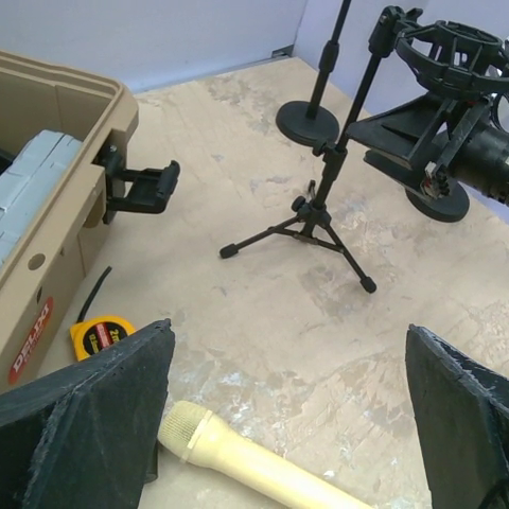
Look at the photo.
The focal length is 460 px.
Prompt: i want the cream microphone seen at (196,435) where the yellow tape measure seen at (97,333) is. how far left/right, up/down and forward/back in camera terms? In m, please.
Response: Left by 0.111 m, up by 0.076 m, forward by 0.057 m.

Prompt: Would the tripod stand seen at (315,202) be close enough for the gripper fingertips to reach if they can move at most 0.2 m in a straight line? Return a boolean.
Response: False

